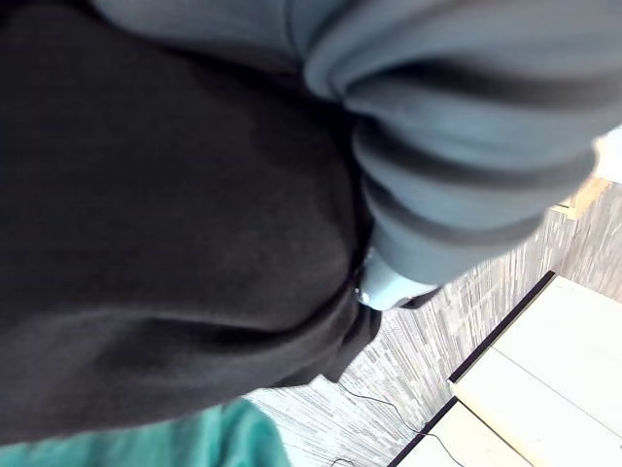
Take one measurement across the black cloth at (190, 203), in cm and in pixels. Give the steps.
True size ≈ 8.9 cm
Endpoints: (190, 56), (190, 412)
Apparent size = 412 − 56 = 356 px
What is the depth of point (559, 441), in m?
1.517
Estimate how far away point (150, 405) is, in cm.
7.5
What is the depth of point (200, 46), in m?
0.063
